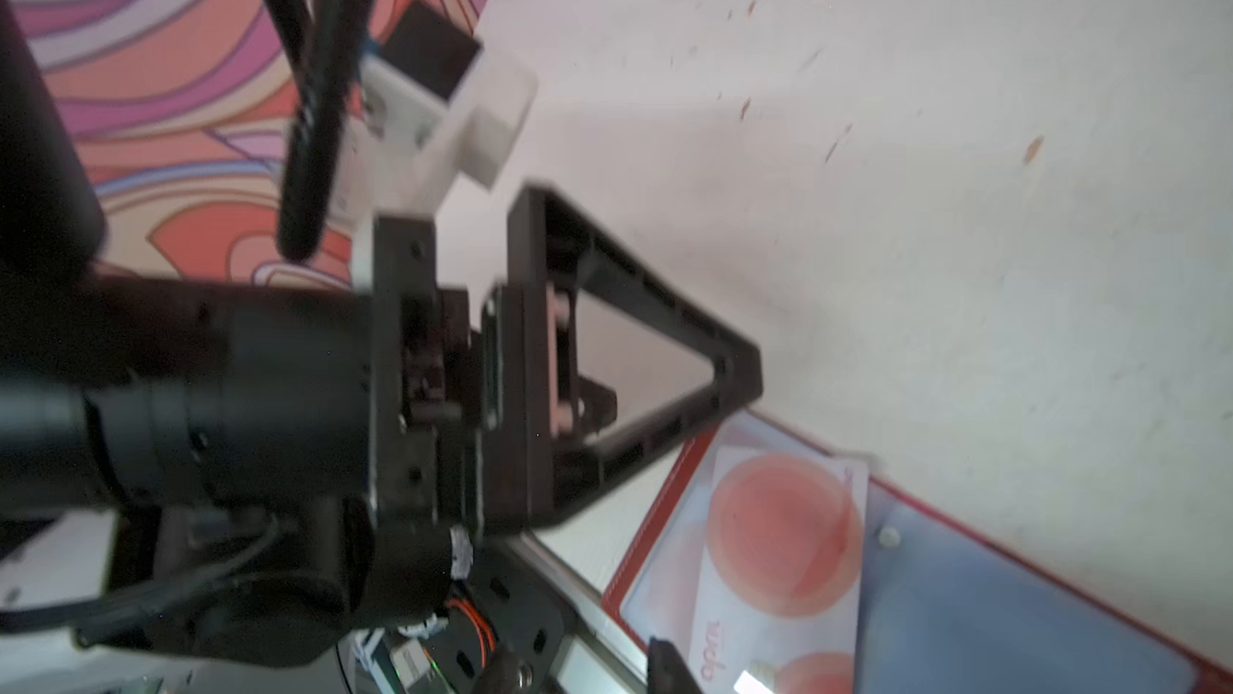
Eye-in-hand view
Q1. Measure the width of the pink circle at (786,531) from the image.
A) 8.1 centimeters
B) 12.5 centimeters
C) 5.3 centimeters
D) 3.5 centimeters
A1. C

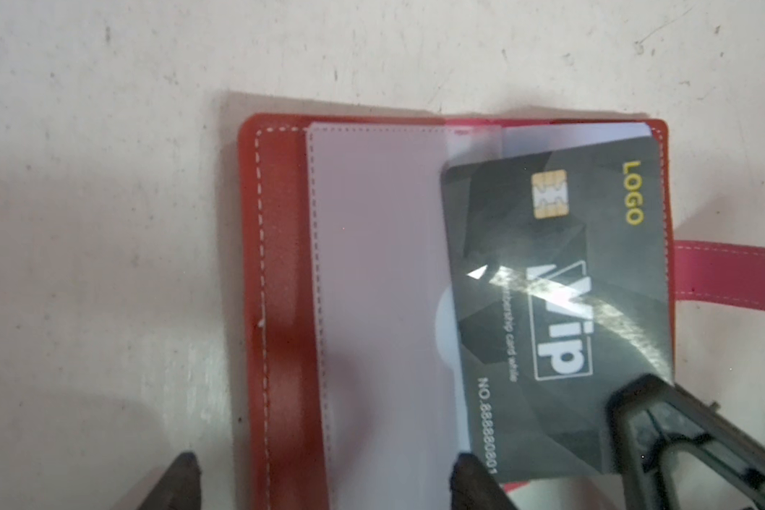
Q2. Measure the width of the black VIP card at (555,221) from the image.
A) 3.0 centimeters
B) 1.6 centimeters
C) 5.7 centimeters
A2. C

